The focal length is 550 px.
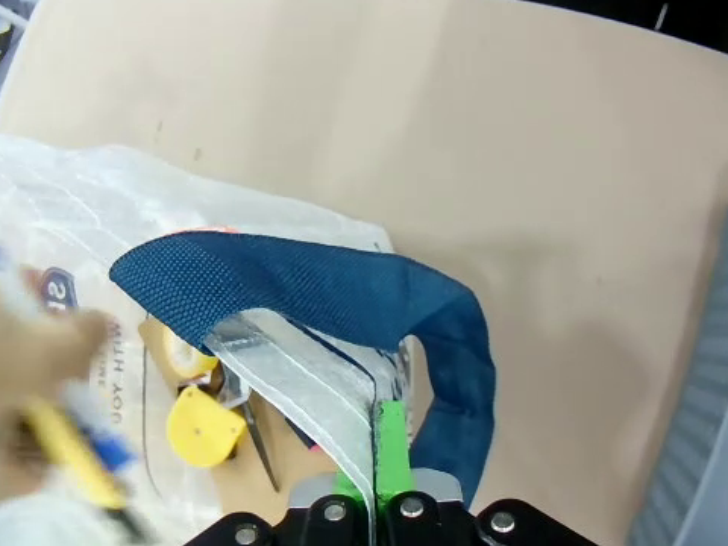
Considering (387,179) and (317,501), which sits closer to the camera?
(317,501)

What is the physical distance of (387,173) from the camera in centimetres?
38.6

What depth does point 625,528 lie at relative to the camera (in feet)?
0.973

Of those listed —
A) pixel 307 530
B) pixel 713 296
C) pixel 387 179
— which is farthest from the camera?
pixel 387 179

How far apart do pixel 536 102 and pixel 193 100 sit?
0.939 ft

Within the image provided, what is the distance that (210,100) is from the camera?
1.457 feet

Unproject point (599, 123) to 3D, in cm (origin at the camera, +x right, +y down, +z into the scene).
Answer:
(15.9, -10.1, 34.0)

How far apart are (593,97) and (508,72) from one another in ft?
0.210

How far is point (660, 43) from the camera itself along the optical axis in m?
0.323

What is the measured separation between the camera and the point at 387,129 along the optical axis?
39.1cm

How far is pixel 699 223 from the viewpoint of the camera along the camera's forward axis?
306 mm

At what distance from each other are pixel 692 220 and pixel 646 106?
8.3 centimetres

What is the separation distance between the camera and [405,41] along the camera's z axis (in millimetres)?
395

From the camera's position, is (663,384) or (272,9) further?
(272,9)

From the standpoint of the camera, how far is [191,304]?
12.4cm

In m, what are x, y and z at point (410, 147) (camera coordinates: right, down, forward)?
(0.033, -0.089, 0.384)

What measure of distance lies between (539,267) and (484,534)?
27.6cm

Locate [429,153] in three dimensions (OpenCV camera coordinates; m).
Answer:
(0.046, -0.084, 0.379)

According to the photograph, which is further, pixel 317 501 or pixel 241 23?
pixel 241 23

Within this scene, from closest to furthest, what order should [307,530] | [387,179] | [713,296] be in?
[307,530] → [713,296] → [387,179]

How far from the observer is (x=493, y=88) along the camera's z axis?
0.371m

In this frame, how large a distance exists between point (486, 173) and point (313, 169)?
127 millimetres

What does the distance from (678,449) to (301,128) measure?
1.112 feet
